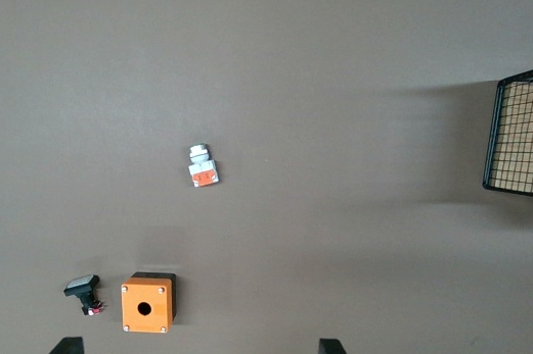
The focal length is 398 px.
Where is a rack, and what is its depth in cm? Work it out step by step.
Location: (520, 131)
Edge pixels: (515, 74), (515, 193)
Apparent size = 193 - 74 = 119 px
Real size ~ 16.4 cm
Distance from the camera = focal length * real size / apparent size = 398 * 16.4 / 119 = 54.9 cm
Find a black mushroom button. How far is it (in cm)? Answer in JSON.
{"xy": [82, 291], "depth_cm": 64.9}
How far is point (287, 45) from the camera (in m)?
0.588
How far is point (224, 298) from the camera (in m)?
0.660
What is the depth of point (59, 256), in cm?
67.6
